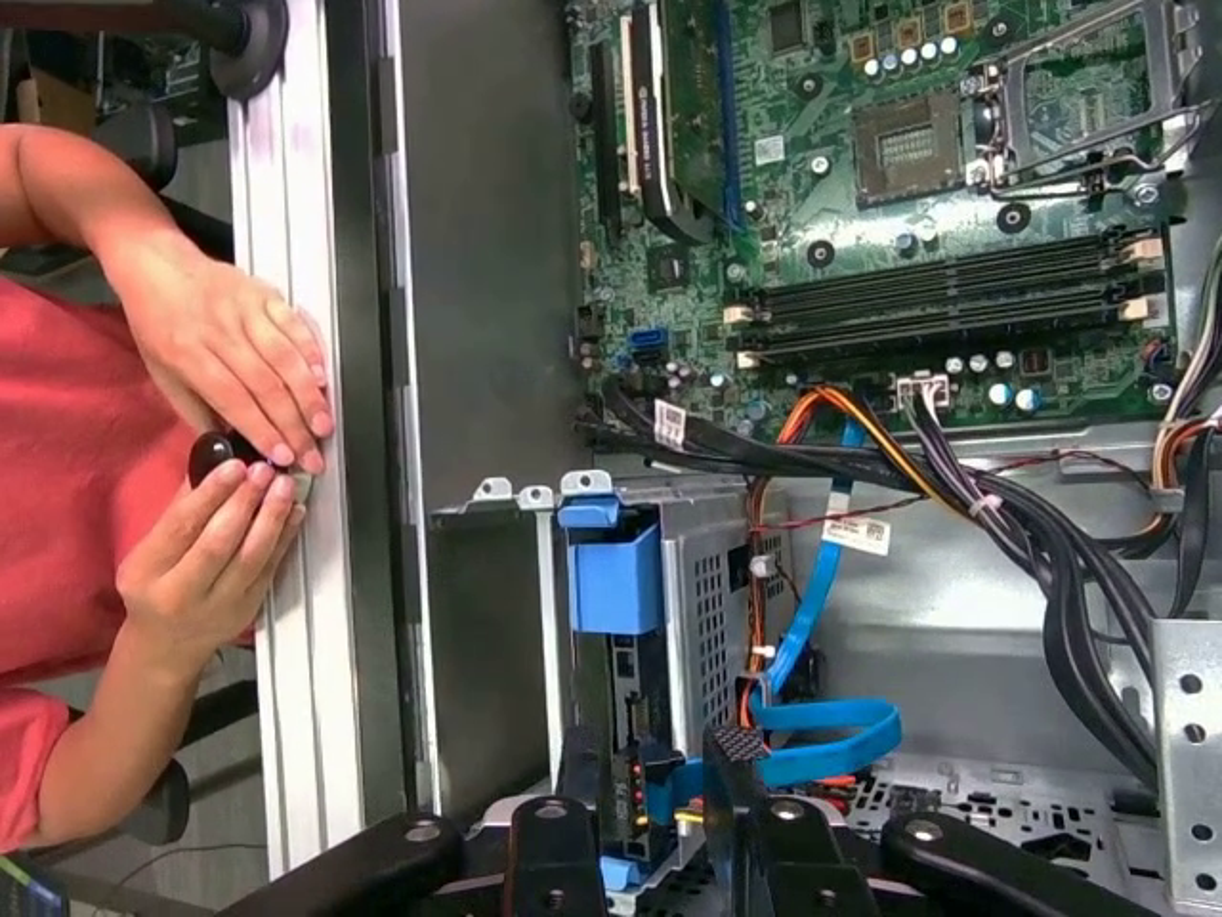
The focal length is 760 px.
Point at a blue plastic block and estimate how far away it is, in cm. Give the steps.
Location: (613, 574)
Opposite edges: (615, 543), (615, 635)
Span in the image = 635 - 543 = 92 px
Actual span: about 2.7 cm
Depth = focal length * actual span / span in the image = 760 * 2.7 / 92 = 22.3 cm
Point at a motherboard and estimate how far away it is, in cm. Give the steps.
Location: (875, 199)
Opposite edges: (581, 218), (1173, 218)
Span in the image = 1173 - 581 = 592 px
Actual span: about 25.0 cm
Depth = focal length * actual span / span in the image = 760 * 25.0 / 592 = 32.1 cm
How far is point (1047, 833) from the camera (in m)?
0.274
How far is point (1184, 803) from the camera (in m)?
0.155
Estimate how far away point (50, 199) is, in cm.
59.3
